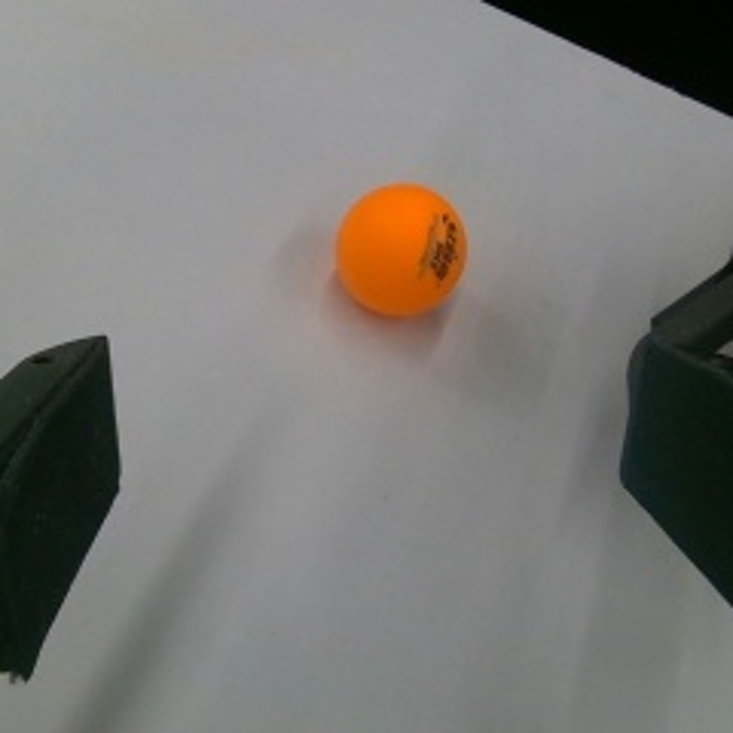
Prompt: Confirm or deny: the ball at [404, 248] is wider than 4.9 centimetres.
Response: no

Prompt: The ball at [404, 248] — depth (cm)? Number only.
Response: 18.7

